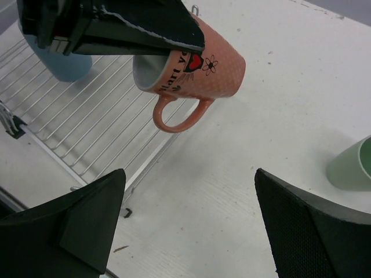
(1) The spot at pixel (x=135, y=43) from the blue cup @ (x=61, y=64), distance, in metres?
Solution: 0.322 m
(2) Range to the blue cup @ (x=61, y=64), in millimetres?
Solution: 383 mm
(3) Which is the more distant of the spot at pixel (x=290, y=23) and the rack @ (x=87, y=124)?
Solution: The spot at pixel (x=290, y=23)
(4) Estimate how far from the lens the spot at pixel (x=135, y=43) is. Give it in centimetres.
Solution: 13.2 cm
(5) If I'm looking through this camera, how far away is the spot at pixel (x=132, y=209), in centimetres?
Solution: 39.0 cm
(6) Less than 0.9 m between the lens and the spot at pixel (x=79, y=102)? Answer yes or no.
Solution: Yes
